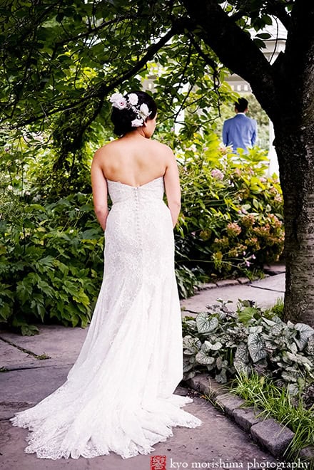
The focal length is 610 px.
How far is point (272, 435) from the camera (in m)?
3.242
